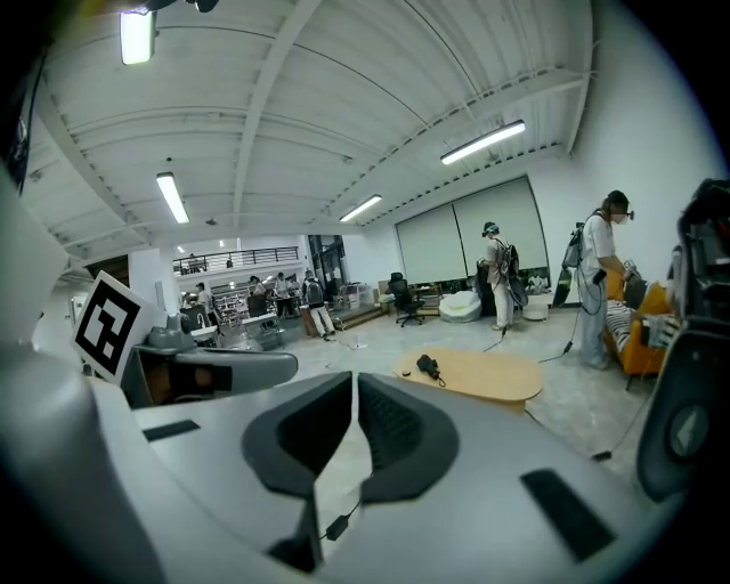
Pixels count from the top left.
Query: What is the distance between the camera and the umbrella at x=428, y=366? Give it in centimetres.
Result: 101.1
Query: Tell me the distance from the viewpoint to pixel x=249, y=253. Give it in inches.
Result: 215.9
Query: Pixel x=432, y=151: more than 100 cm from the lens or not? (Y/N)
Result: Y
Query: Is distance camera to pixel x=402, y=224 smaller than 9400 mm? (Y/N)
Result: Y
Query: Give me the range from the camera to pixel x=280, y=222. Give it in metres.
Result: 3.621
